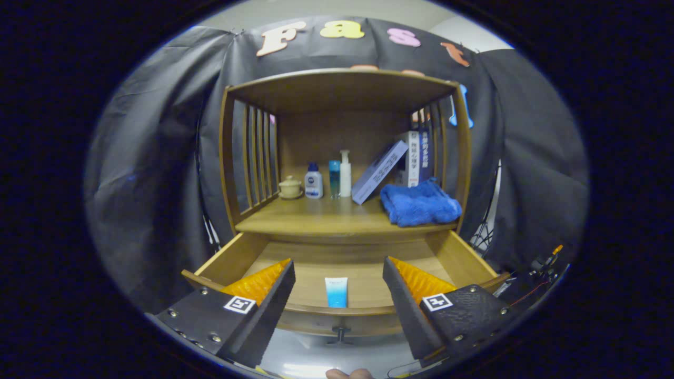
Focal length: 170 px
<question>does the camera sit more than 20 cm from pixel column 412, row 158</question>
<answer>yes</answer>
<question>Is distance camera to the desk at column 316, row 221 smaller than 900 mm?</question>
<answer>yes</answer>
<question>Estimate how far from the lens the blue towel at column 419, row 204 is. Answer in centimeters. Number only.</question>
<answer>33.5</answer>
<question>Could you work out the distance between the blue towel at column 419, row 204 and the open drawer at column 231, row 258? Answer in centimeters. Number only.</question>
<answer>42.5</answer>
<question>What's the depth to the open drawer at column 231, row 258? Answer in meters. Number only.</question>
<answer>0.297</answer>
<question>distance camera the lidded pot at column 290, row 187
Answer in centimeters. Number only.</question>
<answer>57.8</answer>
